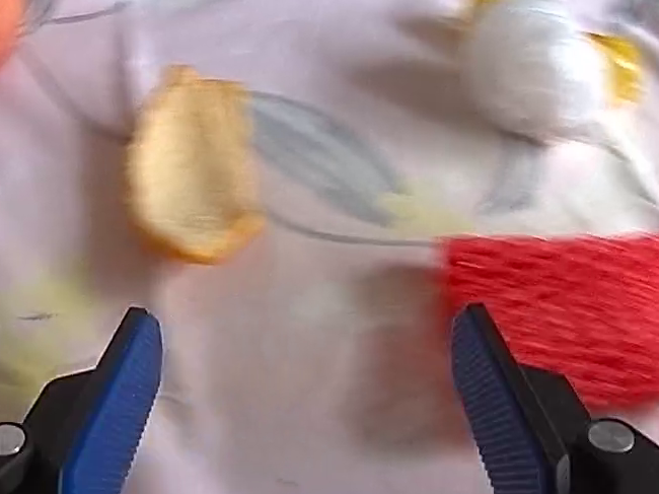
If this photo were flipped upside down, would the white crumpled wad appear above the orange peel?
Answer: no
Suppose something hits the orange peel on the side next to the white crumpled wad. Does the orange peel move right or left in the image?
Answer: left
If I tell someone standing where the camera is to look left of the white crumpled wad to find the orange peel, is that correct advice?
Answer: yes
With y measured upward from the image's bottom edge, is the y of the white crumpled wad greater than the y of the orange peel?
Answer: yes
